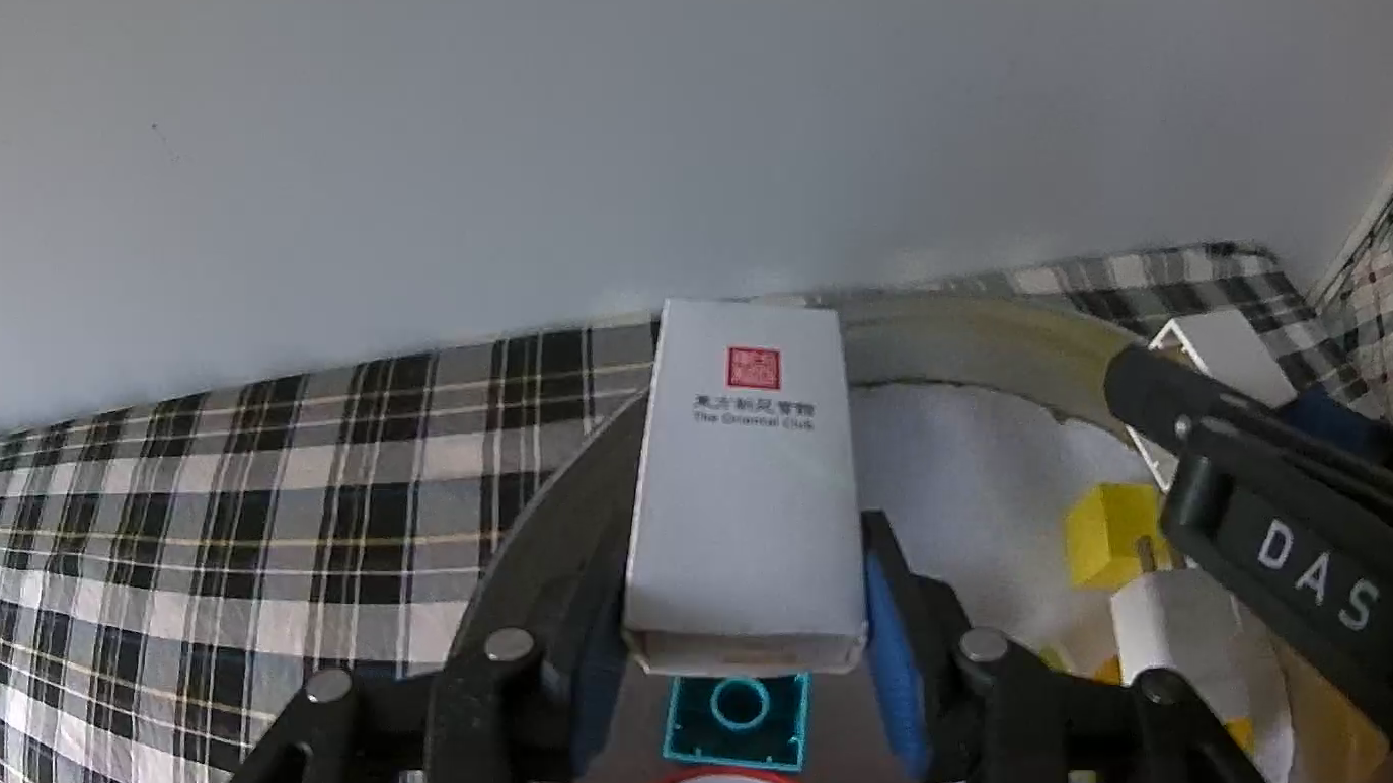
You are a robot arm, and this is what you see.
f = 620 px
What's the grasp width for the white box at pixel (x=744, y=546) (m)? 0.038 metres
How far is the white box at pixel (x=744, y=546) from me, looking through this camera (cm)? 9.8 centimetres
